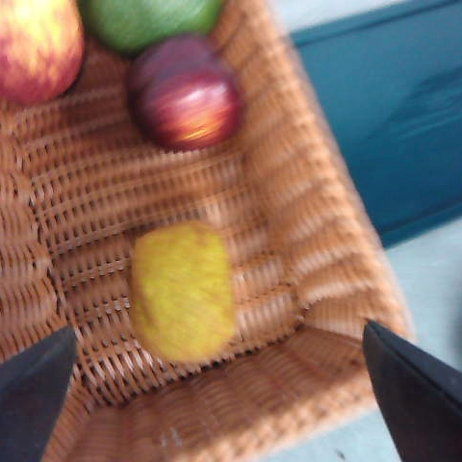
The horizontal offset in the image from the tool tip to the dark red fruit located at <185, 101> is 2 cm left.
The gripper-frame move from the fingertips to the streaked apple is 11 cm left, 8 cm up and 12 cm forward.
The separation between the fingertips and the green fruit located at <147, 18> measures 19 cm.
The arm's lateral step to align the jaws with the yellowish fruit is 2 cm left.
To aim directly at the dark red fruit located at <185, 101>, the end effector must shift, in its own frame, up.
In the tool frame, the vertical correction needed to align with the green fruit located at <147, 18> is 10 cm up.
